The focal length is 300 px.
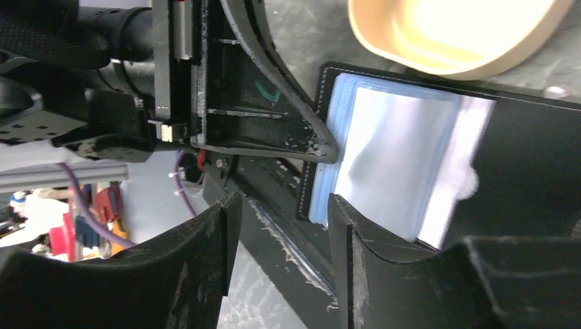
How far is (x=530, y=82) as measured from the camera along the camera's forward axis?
0.154m

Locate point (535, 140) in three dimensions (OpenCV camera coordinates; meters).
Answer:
(0.125, -0.012, 0.154)

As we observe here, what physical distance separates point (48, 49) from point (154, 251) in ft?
0.491

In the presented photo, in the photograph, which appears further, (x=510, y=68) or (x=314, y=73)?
(x=314, y=73)

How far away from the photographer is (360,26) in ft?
0.582

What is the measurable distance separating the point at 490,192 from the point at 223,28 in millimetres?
179

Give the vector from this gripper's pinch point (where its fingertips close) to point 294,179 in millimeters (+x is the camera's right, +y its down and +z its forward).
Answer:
(5, -3, 134)

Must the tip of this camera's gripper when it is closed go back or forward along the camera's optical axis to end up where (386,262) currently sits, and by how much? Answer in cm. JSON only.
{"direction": "back", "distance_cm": 9.3}

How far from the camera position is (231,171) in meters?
0.351

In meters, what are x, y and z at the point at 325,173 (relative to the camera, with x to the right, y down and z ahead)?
(0.018, 0.006, 0.183)

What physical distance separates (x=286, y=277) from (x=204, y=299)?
216mm

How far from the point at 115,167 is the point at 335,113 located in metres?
0.647

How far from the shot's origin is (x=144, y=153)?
330mm

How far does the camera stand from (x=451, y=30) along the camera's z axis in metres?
0.179

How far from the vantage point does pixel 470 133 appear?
0.575ft

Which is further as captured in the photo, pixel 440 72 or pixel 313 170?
pixel 313 170

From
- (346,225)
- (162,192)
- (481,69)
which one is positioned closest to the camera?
(346,225)

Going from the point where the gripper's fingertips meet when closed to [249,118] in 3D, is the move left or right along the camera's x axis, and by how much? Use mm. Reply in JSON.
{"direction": "left", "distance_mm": 23}

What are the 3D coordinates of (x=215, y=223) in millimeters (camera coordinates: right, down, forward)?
(-28, 21, 104)

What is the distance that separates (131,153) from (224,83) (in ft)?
0.661

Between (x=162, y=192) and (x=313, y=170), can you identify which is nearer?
(x=313, y=170)

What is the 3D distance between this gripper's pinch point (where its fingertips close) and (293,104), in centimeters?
5.7

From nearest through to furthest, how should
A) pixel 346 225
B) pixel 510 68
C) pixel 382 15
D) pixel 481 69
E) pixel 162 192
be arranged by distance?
pixel 346 225 → pixel 481 69 → pixel 510 68 → pixel 382 15 → pixel 162 192

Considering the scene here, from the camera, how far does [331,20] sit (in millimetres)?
242

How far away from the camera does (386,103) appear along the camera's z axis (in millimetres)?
161

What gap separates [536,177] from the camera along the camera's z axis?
0.508 feet

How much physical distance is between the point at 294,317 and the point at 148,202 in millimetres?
413
